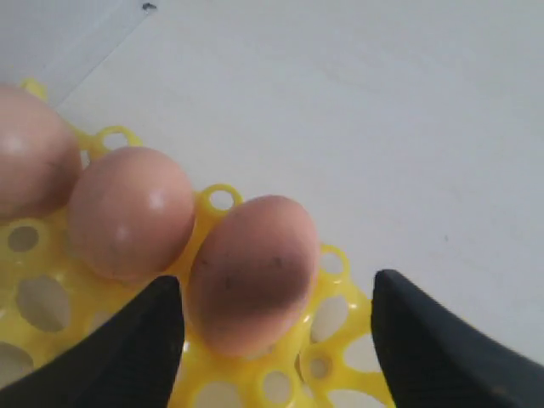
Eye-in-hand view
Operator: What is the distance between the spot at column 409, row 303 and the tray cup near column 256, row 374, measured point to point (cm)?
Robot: roughly 7.7 cm
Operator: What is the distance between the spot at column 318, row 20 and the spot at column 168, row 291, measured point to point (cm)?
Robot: roughly 22.2 cm
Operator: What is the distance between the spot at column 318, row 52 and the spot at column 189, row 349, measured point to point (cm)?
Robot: roughly 19.1 cm
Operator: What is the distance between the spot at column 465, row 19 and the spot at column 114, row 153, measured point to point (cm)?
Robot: roughly 27.4 cm
